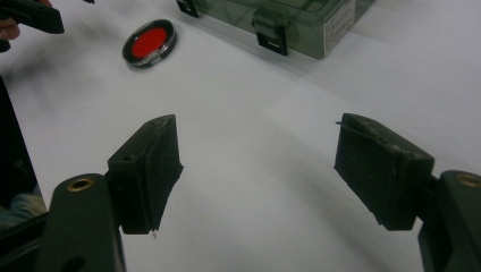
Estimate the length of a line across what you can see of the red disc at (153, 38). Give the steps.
Physical size: about 3.9 cm
Edges: (133, 52), (165, 31)
Size in pixels = sqrt((165 - 133)^2 + (52 - 31)^2) = 38 px
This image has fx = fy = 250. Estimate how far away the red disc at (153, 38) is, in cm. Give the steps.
Distance = focal length * physical size / size in pixels = 250 * 3.9 / 38 = 25.7 cm
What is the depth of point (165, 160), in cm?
8.6
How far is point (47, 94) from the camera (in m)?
0.29
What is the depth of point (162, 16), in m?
0.28
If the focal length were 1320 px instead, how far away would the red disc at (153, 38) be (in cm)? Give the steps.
Distance = focal length * physical size / size in pixels = 1320 * 3.9 / 38 = 135.5 cm
